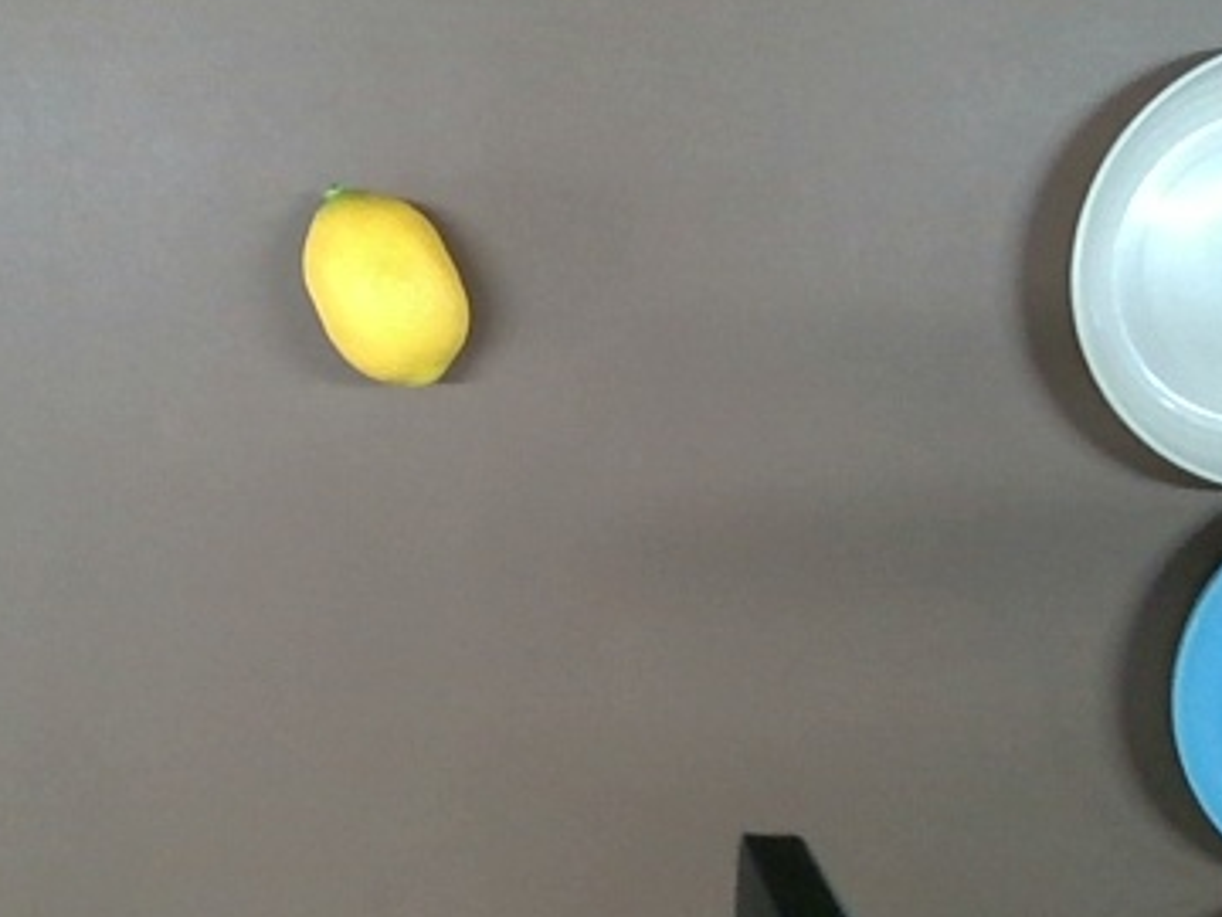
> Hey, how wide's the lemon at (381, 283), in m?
Roughly 0.060 m.
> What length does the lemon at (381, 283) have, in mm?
Roughly 89 mm.
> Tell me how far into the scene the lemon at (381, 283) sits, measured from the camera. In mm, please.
Roughly 539 mm.
